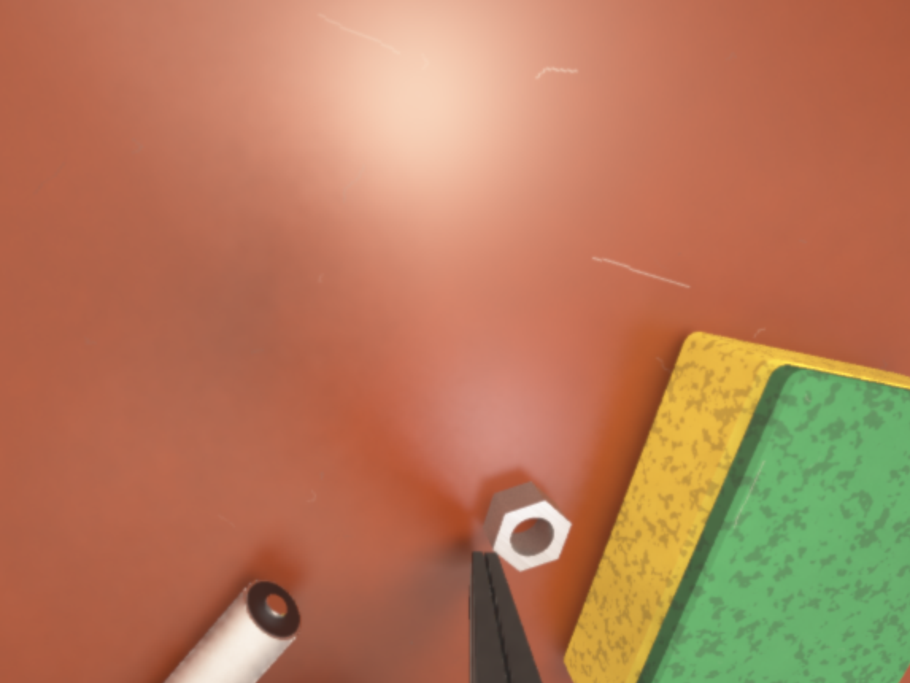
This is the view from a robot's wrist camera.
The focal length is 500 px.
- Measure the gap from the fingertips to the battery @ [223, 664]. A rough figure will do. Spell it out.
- Seven centimetres.
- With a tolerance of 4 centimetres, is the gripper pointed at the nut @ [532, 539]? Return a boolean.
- True
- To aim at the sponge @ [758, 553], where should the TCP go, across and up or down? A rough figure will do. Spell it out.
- Right: six centimetres, up: two centimetres.
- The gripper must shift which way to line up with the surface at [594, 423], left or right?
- Right.
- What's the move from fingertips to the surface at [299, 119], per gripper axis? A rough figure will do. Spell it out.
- Left: four centimetres, up: eleven centimetres, forward: one centimetre.
